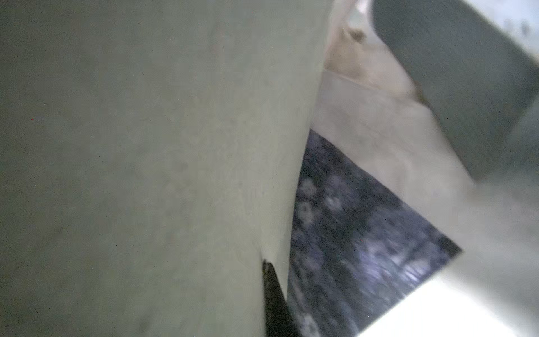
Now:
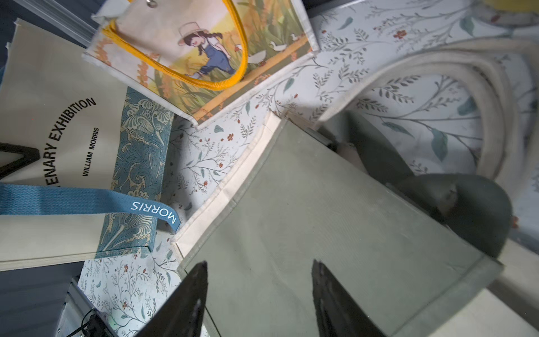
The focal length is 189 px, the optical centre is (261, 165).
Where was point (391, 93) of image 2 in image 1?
out of view
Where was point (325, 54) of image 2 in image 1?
out of view
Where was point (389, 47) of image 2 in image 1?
out of view
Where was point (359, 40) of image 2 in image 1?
out of view
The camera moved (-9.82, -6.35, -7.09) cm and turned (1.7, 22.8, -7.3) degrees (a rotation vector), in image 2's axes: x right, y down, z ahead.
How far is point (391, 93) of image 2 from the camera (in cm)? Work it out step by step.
Match in image 1: out of view, so can't triangulate
Depth by eye ≈ 27.2 cm
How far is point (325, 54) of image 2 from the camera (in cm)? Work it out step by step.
Match in image 1: out of view, so can't triangulate
Depth by eye ≈ 34.1 cm
